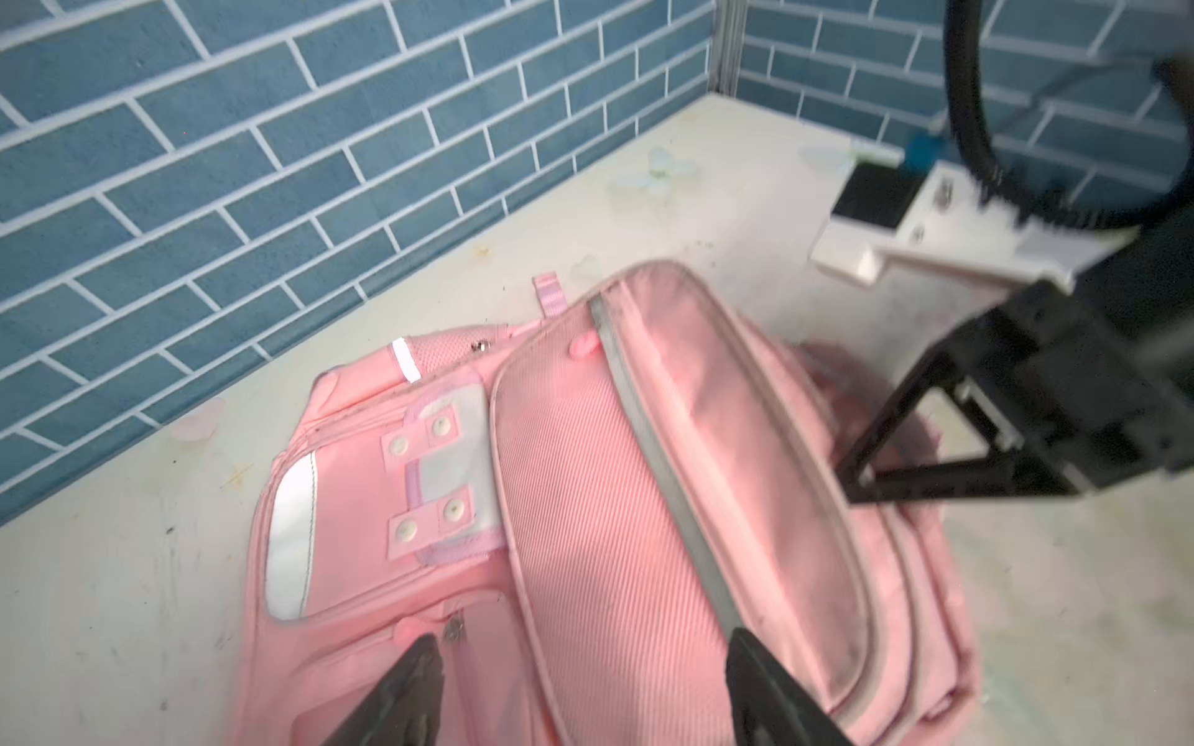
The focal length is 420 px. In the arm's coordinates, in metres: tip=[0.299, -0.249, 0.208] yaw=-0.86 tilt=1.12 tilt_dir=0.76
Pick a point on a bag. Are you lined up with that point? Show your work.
Bag: at (557, 493)
Going straight down, the gripper lands at: (601, 697)
Offset right in the picture ≈ -0.021 m
Offset up in the picture ≈ 0.089 m
Picture right, in the arm's axes = (cos(yaw), sin(yaw)) = (cos(-0.86), sin(-0.86)) = (0.652, -0.758)
Picture up, in the arm's axes = (-sin(yaw), cos(yaw)) = (0.758, 0.652)
Move = offset right * picture right + offset up * picture up = -0.021 * (0.652, -0.758) + 0.089 * (0.758, 0.652) = (0.054, 0.074) m
Goal = tip + move = (0.299, -0.249) + (0.054, 0.074) = (0.353, -0.175) m
Distance to move = sqrt(0.054^2 + 0.074^2) = 0.092 m
Lined up (within 0.02 m)? 0.092 >= 0.02, so no
